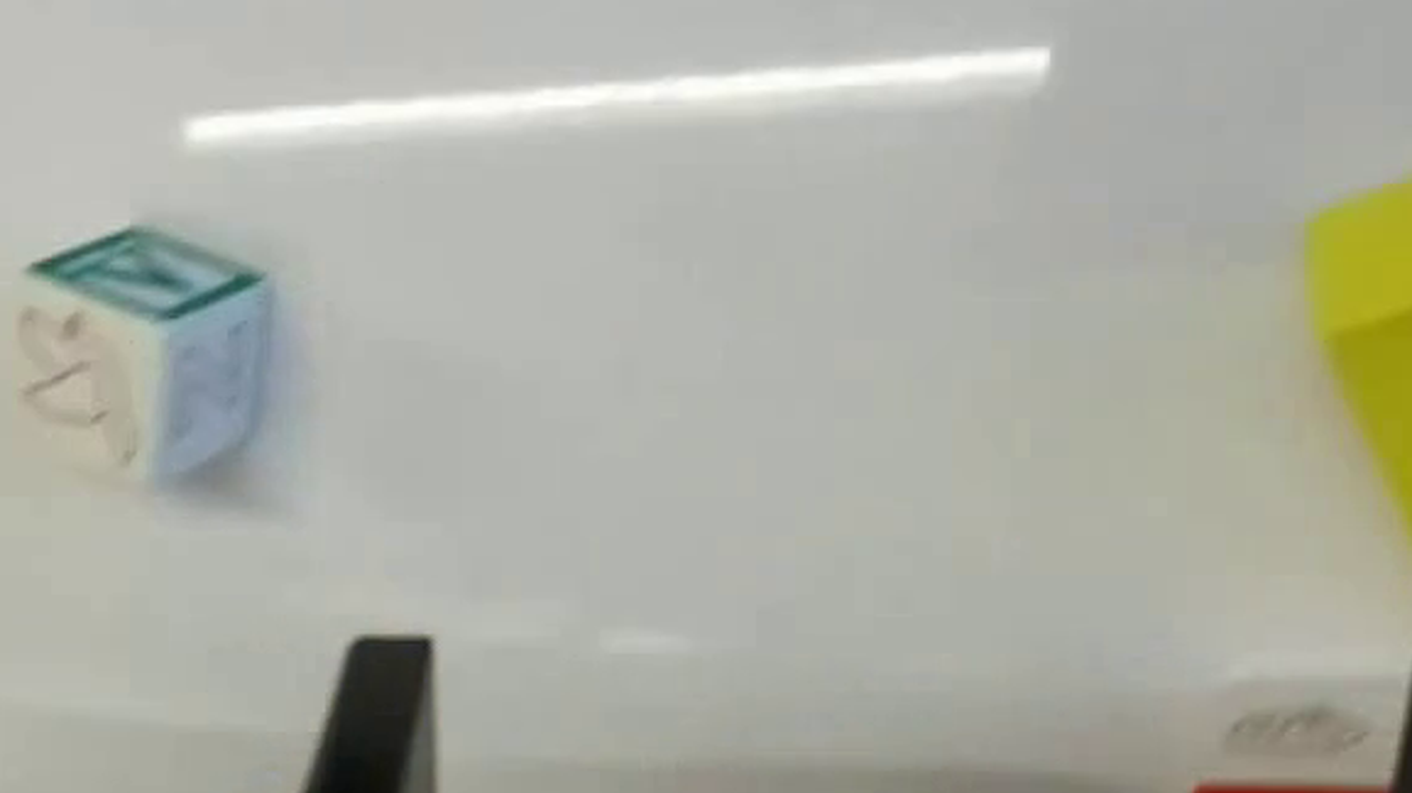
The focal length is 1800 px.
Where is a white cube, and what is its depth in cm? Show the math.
Pixel: (140, 316)
Edges: (19, 328), (261, 379)
Apparent size = √((261 - 19)² + (379 - 328)²) = 247 px
Physical size ≈ 4.1 cm
Depth = focal length × physical size / apparent size = 1800 × 4.1 / 247 = 29.9 cm
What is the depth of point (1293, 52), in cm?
22.9
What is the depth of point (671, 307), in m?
0.28
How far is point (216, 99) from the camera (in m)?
0.30
